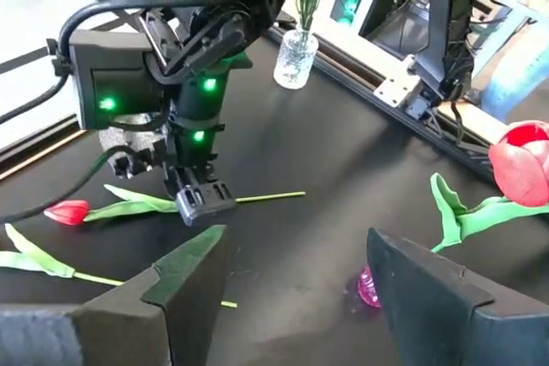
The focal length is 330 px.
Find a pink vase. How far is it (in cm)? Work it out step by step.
Location: (363, 290)
Opposite edges: (360, 272), (371, 306)
Size in the image = √((371 − 360)² + (306 − 272)²) = 36 px
Real size ≈ 4.4 cm
Depth = focal length × real size / size in the image = 330 × 4.4 / 36 = 40.3 cm
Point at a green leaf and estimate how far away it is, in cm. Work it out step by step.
Location: (56, 268)
Opposite edges: (7, 234), (69, 277)
Size in the image = √((69 − 7)² + (277 − 234)²) = 75 px
Real size ≈ 8.7 cm
Depth = focal length × real size / size in the image = 330 × 8.7 / 75 = 38.3 cm
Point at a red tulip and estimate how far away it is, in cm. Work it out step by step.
Location: (539, 159)
Opposite edges: (531, 121), (547, 202)
Size in the image = √((547 − 531)² + (202 − 121)²) = 83 px
Real size ≈ 3.7 cm
Depth = focal length × real size / size in the image = 330 × 3.7 / 83 = 14.7 cm
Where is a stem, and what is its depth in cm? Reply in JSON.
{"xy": [78, 275], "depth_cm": 37.0}
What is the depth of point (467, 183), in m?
0.573
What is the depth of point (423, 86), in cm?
57.1
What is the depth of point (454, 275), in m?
0.071
